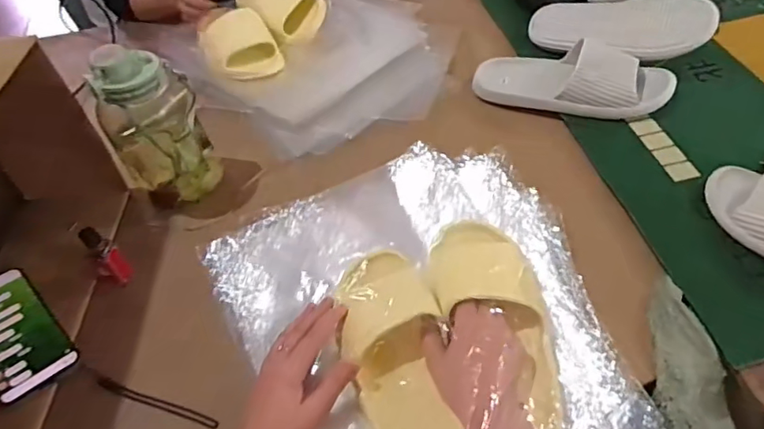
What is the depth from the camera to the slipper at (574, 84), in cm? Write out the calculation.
Edges: (478, 65), (674, 91)
Actual span parallel to the image plane ≈ 28.9 cm
Span in pixels = √((674 - 478)² + (91 - 65)²) = 198 px
Focal length ≈ 550 px
Depth = focal length × actual span / span in pixels = 550 × 28.9 / 198 = 80.3 cm
